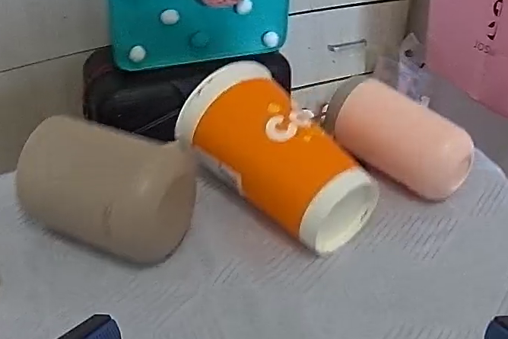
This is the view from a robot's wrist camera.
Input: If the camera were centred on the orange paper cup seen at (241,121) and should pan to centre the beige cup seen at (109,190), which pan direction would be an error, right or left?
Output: Right.
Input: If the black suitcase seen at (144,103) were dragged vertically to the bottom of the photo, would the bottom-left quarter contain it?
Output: Yes.
